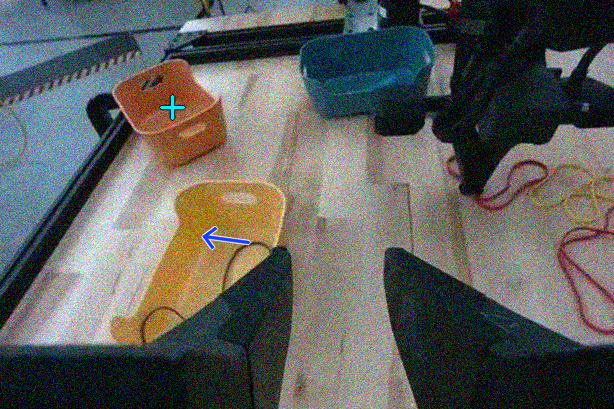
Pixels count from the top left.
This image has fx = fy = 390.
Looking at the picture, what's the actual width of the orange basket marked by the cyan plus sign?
Roughly 11.0 cm.

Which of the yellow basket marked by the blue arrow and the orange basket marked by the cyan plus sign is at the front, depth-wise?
The yellow basket is the nearer one.

